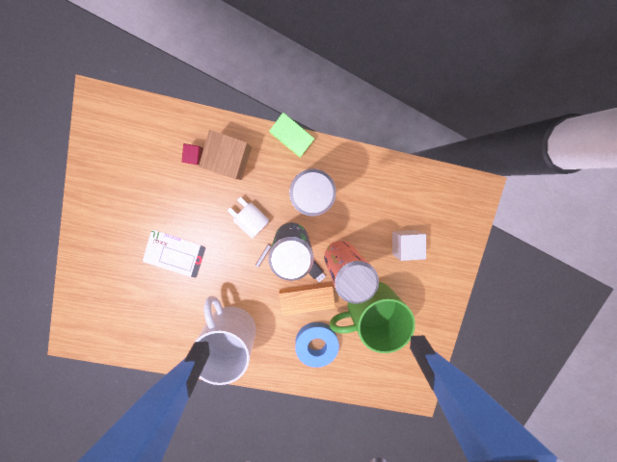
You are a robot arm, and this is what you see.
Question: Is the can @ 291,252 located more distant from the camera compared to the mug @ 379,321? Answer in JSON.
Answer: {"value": false}

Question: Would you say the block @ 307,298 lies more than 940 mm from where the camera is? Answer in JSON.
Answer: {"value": false}

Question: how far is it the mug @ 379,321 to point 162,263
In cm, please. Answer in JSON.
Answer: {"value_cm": 36.4}

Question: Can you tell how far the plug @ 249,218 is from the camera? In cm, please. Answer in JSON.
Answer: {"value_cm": 44.5}

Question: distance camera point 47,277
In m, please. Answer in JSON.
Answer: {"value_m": 0.470}

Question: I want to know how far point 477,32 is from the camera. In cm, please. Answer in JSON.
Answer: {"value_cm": 59.9}

